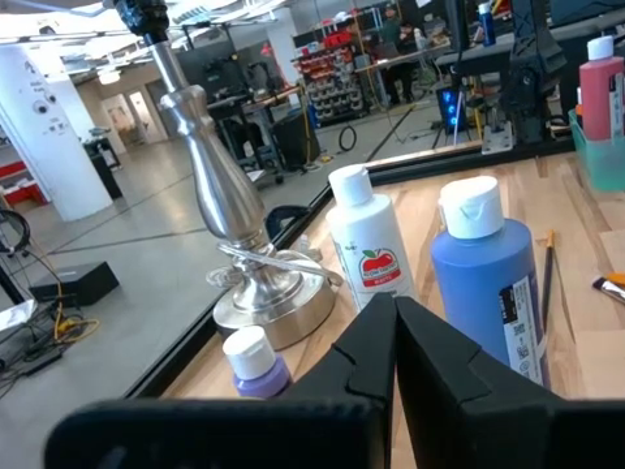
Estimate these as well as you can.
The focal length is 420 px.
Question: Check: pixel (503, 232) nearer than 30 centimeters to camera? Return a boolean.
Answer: true

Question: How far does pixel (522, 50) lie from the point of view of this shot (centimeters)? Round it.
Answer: Approximately 61 centimeters.

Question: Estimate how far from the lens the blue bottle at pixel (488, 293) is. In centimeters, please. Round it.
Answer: The camera is 20 centimeters from the blue bottle at pixel (488, 293).

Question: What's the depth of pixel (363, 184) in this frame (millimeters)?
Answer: The camera is 289 millimeters from pixel (363, 184).

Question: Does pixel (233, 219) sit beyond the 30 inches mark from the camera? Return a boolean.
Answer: false

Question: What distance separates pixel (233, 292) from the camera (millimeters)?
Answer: The camera is 447 millimeters from pixel (233, 292).

